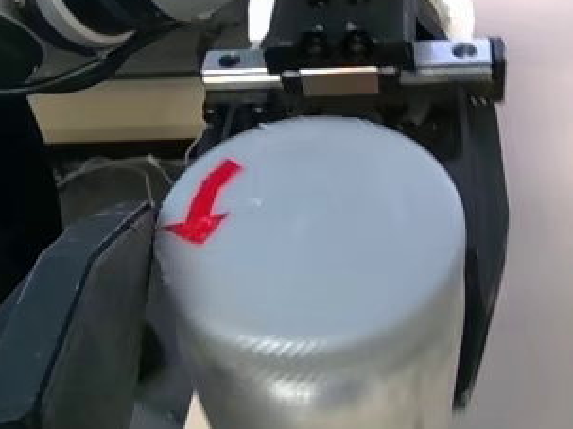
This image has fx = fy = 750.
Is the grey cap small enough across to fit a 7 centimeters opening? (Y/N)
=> Y
